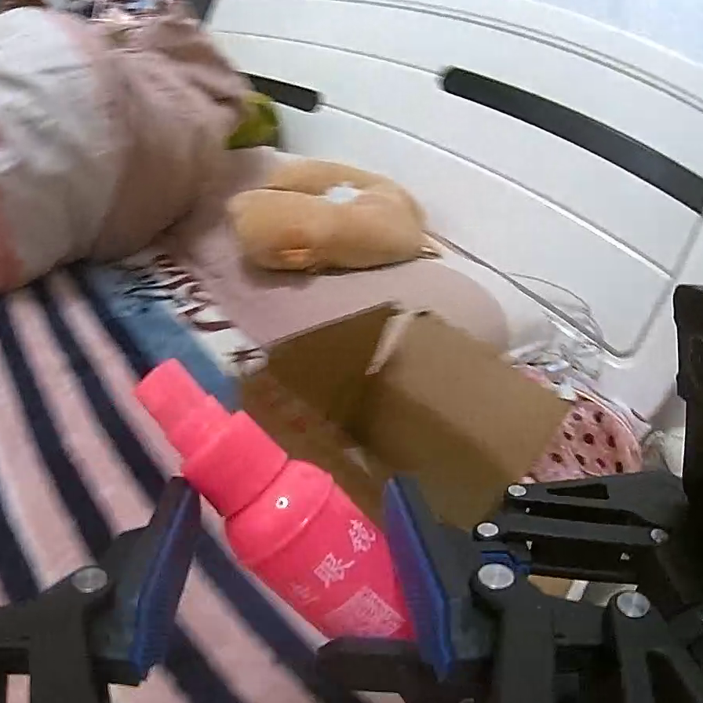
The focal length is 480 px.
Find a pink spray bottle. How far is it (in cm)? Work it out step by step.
Location: (291, 522)
Edges: (234, 551), (318, 467)
Span in pixels = √((318 - 234)² + (551 - 467)²) = 119 px
Physical span ≈ 2.8 cm
Depth = focal length · physical span / span in pixels = 480 · 2.8 / 119 = 11.3 cm
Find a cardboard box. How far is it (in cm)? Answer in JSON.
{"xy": [369, 395], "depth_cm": 39.4}
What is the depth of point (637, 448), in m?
0.55
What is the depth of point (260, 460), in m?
0.11
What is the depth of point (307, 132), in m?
1.01
